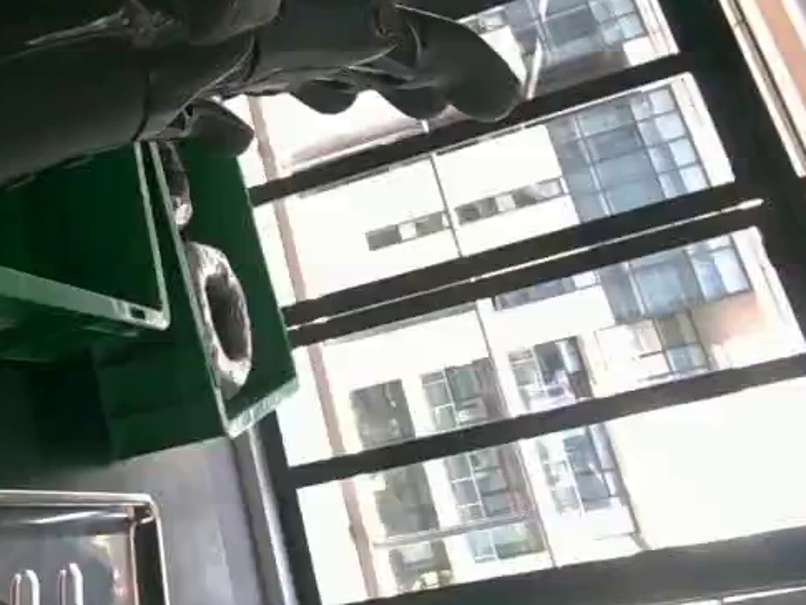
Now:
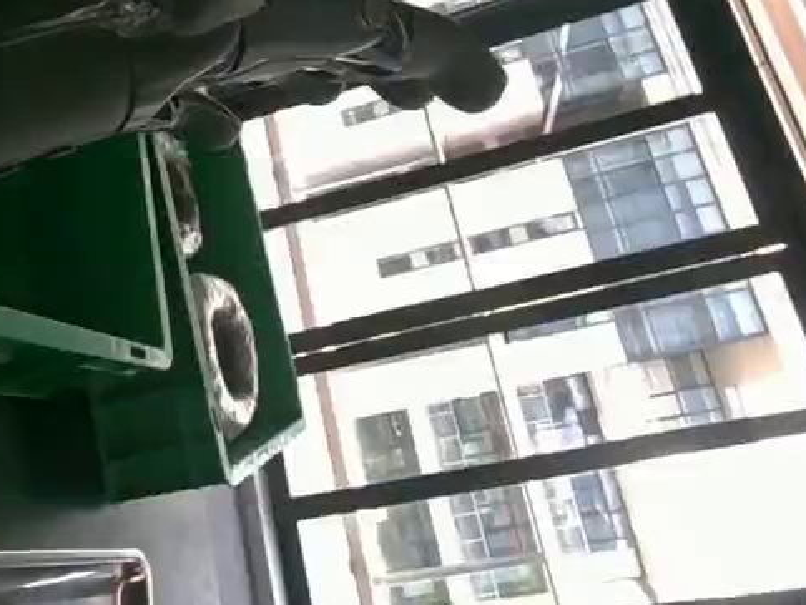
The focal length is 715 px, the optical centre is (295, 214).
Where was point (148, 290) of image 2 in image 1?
[145, 256]
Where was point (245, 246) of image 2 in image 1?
[234, 216]
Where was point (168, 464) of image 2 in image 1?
[170, 421]
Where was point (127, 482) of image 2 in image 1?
[132, 439]
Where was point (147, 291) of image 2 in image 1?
[143, 257]
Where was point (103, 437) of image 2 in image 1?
[108, 399]
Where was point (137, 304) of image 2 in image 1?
[134, 269]
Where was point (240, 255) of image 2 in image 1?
[230, 224]
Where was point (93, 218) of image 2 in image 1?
[89, 191]
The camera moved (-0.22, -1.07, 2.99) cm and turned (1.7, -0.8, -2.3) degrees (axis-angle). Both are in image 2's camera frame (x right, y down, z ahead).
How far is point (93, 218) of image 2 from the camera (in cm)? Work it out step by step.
In image 1: (89, 191)
Lens distortion: small
Corrected for the turn = (89, 191) rotated by (-1.7, 0.8, 2.3) degrees = (101, 204)
Parallax in y = 204 - 218 = -14 px
Pixels from centre = 204 - 214 = -10 px
Depth = (focal length * move down - pixels from centre * move ahead) / parallax = (715 * (-1.07) - (-10) * 2.99) / (-14) = (-765.05 - (-29.9)) / (-14) = -735.15 / (-14) = 52.5 cm
